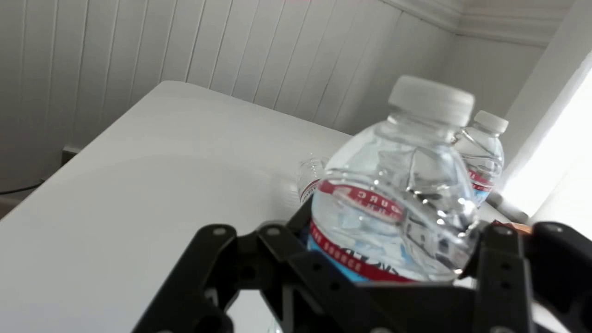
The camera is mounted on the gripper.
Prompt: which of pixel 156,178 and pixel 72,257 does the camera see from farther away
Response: Pixel 156,178.

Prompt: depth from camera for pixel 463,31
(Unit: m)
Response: Approximately 1.164 m.

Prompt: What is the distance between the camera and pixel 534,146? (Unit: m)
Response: Approximately 0.834 m.

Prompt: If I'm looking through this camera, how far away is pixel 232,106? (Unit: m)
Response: Approximately 0.773 m.

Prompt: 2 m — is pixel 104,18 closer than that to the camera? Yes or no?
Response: Yes.

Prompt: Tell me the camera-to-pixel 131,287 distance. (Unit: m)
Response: Approximately 0.249 m.

